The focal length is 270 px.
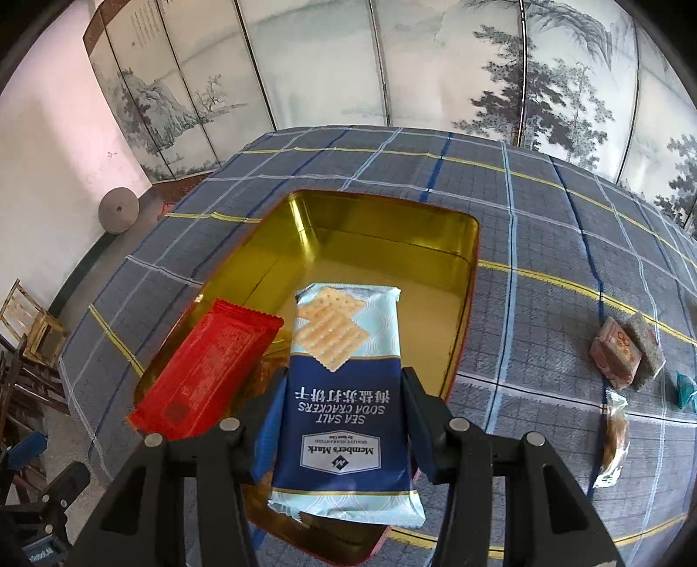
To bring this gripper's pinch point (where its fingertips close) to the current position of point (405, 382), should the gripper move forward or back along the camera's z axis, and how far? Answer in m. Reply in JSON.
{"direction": "back", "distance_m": 0.026}

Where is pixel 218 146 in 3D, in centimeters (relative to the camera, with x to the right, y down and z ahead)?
(-68.9, -85.1, 117.2)

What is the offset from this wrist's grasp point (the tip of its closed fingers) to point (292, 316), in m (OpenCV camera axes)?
(-0.043, -0.024, 0.086)

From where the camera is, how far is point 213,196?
15.41 inches

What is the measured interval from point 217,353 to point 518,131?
1020 millimetres

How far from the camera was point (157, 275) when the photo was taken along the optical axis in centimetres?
28.8

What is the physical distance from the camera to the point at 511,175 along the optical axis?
30.2cm

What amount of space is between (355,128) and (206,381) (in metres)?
0.541

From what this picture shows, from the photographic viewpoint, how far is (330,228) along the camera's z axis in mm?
264

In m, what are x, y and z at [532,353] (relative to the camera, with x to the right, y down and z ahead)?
(0.139, 0.038, 0.159)

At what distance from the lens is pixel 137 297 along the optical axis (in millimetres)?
271

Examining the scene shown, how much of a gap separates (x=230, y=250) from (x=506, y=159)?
0.440m

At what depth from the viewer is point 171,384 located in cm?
12.9

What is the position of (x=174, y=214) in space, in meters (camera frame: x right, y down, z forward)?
(-0.300, -0.154, 0.389)

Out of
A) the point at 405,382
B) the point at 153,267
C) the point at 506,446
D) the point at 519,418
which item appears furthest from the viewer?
the point at 153,267

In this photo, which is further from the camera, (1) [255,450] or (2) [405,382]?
(2) [405,382]

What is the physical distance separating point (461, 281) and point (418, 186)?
0.158m

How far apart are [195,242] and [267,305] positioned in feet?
0.579

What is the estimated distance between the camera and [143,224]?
6.299 feet

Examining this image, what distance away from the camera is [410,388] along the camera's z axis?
9.9 cm

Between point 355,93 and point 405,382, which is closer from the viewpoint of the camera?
point 405,382

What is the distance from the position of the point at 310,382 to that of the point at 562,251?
0.904ft

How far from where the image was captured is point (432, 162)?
34.2cm

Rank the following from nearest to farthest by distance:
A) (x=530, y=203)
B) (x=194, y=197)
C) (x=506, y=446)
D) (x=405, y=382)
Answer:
(x=506, y=446) → (x=405, y=382) → (x=530, y=203) → (x=194, y=197)

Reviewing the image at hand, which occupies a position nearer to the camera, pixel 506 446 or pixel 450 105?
pixel 506 446

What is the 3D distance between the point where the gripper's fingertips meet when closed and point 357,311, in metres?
0.032

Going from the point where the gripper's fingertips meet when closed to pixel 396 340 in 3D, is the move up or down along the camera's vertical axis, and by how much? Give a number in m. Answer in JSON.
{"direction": "up", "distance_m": 0.019}
